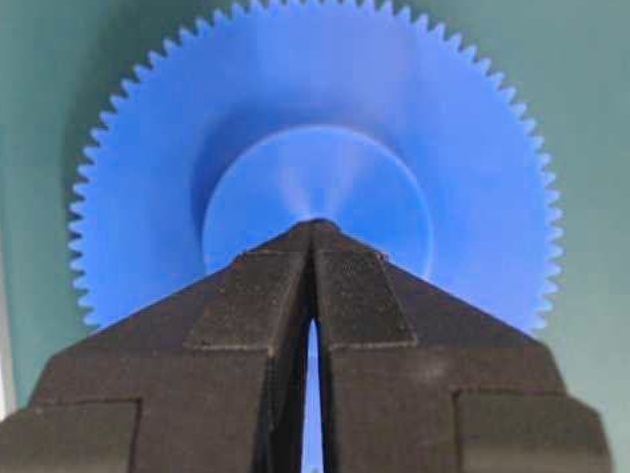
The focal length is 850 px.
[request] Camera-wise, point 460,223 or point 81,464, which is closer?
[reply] Point 81,464.
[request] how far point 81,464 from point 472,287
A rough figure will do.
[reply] ~148 mm.
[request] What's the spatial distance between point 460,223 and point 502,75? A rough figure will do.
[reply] ~39 mm.
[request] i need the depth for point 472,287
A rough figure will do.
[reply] ~213 mm.
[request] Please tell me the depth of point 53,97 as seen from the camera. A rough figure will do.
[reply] ~221 mm.
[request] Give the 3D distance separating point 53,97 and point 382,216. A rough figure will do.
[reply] ~91 mm.
